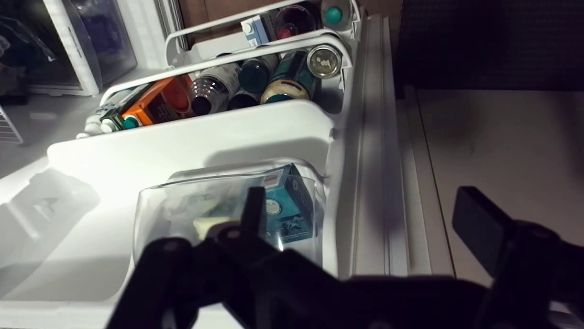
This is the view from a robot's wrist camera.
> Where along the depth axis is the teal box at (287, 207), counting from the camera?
Somewhere near 0.378 m.
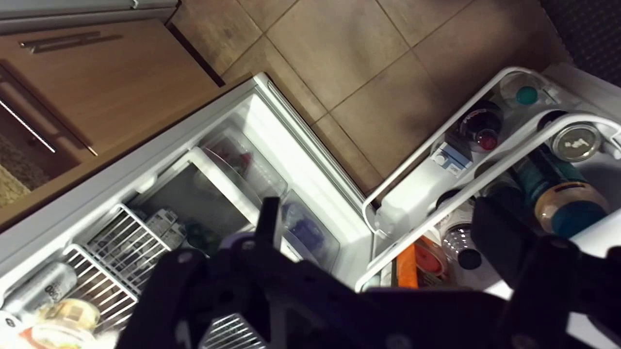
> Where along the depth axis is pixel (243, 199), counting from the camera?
Somewhere near 1.093 m.
